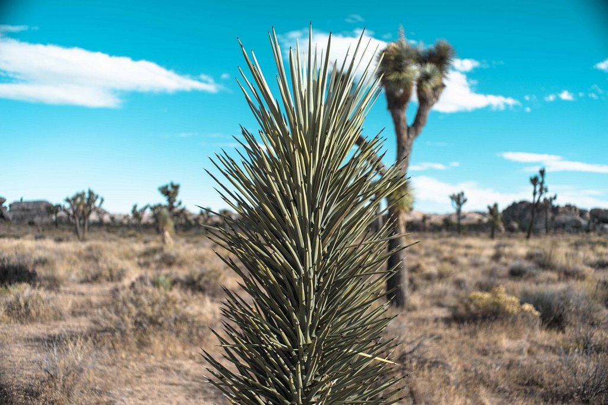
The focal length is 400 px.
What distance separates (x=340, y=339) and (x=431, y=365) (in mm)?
6367

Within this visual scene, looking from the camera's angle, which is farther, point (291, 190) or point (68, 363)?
point (68, 363)

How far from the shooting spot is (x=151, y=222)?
72.8 metres

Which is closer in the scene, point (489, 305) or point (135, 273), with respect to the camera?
point (489, 305)

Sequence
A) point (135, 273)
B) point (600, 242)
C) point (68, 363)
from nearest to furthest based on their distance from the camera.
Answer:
point (68, 363) < point (135, 273) < point (600, 242)

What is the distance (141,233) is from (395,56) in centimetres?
3927

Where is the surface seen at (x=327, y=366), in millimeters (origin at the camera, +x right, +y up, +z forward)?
(101, -710, 1720)

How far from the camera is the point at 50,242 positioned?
1273cm

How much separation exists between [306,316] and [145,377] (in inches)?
227

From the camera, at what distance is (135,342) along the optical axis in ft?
24.7

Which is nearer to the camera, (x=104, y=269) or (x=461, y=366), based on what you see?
(x=461, y=366)

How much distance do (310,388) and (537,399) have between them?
19.3ft

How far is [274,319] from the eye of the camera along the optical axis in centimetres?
171

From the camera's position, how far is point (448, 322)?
35.9 feet

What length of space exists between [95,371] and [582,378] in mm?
7182

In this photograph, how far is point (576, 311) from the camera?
955cm

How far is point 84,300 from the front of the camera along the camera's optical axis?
996 cm

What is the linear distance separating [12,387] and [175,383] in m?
2.25

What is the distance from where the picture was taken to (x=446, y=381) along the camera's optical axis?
260 inches

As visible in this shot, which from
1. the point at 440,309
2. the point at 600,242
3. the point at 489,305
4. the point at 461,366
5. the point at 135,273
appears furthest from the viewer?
the point at 600,242

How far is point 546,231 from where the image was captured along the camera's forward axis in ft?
173

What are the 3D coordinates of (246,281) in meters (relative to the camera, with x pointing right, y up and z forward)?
(-0.25, -0.35, 1.74)

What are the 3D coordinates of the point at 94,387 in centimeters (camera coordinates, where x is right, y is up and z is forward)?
(-282, -249, 536)
